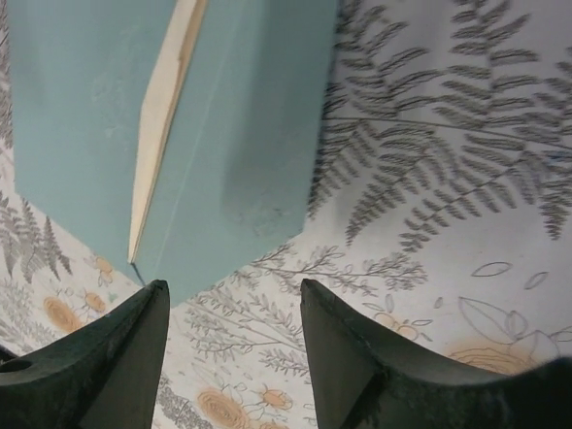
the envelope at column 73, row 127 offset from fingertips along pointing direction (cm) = 9.7
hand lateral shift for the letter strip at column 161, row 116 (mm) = 31 left
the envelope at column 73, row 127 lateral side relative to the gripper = left
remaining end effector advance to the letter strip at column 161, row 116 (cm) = 7.4
